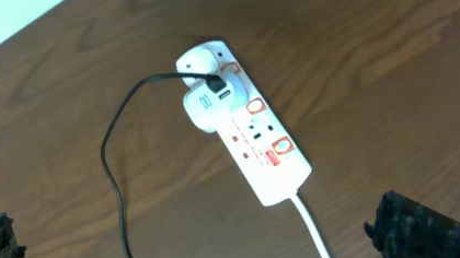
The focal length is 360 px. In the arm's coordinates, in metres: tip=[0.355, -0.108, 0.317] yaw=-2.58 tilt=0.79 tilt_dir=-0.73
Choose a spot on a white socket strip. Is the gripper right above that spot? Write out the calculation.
White socket strip: pixel (272, 163)
Where the gripper would land: (262, 228)
Gap right in the picture ≈ 0.016 m
Gap up in the picture ≈ 0.067 m
Picture right, in the arm's axes = (cos(yaw), sin(yaw)) = (cos(-2.58), sin(-2.58)) = (-0.846, -0.533)
Picture up, in the arm's axes = (-sin(yaw), cos(yaw)) = (0.533, -0.846)
Move = gap right × picture right + gap up × picture up = 0.016 × (-0.846, -0.533) + 0.067 × (0.533, -0.846) = (0.022, -0.065) m
Goal = tip + move = (0.355, -0.108) + (0.022, -0.065) = (0.377, -0.173) m
Distance to move = √(0.022² + (-0.065)²) = 0.069 m
Lined up (within 0.02 m)? 0.069 ≥ 0.02, so no
